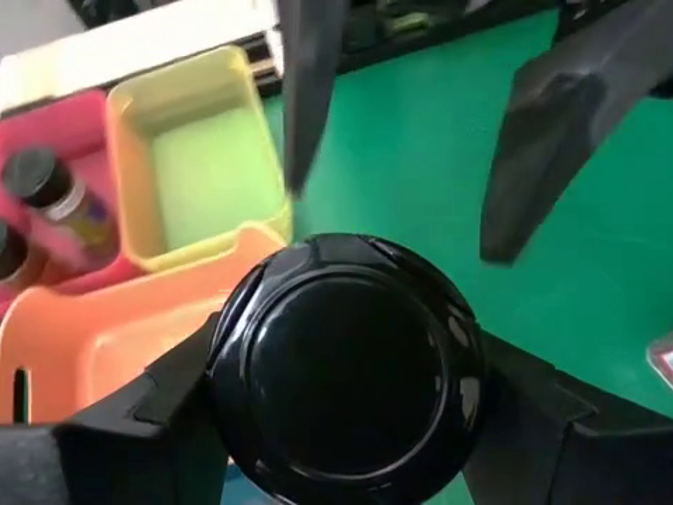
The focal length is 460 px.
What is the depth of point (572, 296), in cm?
33.0
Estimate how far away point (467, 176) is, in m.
0.386
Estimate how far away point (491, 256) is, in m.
0.126
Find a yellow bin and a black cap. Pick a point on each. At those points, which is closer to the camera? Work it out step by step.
Yellow bin: pixel (196, 170), depth ≈ 43.0 cm
Black cap: pixel (35, 177), depth ≈ 32.1 cm
Depths: 32.1 < 43.0
Closer to the camera: black cap
